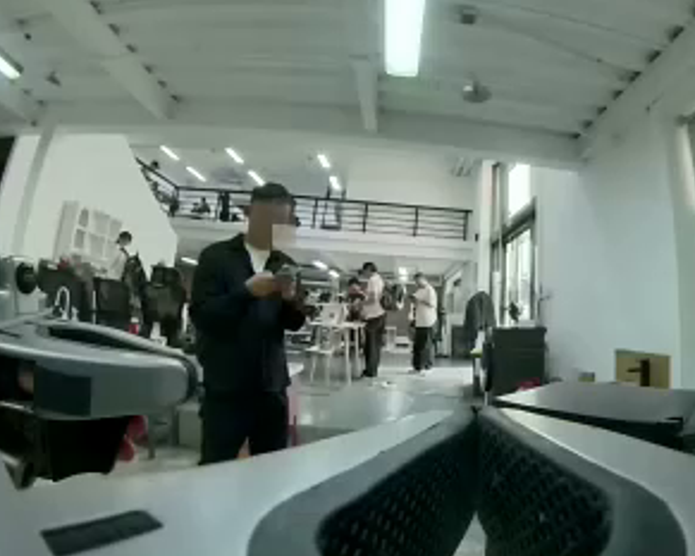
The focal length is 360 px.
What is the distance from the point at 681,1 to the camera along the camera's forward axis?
0.96 m

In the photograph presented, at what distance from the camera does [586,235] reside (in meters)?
2.57

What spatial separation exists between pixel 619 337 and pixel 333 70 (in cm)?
285.5

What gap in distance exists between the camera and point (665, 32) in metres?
1.20

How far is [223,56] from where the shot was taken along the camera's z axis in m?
2.43

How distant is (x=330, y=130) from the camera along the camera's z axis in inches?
113.83

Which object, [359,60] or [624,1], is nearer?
[624,1]

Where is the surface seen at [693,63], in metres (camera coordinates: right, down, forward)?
(1.793, -1.194, 1.124)

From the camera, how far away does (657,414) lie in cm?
42.0

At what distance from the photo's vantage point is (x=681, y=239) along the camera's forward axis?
1453 mm

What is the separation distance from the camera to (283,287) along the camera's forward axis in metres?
1.51

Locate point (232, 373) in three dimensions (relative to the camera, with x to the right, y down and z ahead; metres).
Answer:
(-0.455, 0.369, 1.476)

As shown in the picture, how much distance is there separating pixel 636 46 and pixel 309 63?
7.207 feet

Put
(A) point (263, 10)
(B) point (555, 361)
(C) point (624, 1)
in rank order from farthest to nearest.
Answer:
(B) point (555, 361) → (A) point (263, 10) → (C) point (624, 1)

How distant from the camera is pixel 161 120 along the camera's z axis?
3.08 m

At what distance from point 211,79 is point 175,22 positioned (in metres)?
0.66

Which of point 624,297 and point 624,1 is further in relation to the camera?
point 624,297

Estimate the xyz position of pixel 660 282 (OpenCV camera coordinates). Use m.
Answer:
(1.839, 0.079, 1.613)

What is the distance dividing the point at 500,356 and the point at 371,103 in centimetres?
231.7

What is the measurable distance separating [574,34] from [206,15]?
226.9 centimetres

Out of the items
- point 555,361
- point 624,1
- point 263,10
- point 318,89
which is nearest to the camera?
point 624,1

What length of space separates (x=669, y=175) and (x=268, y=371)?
2.41 meters

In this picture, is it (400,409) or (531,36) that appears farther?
(400,409)
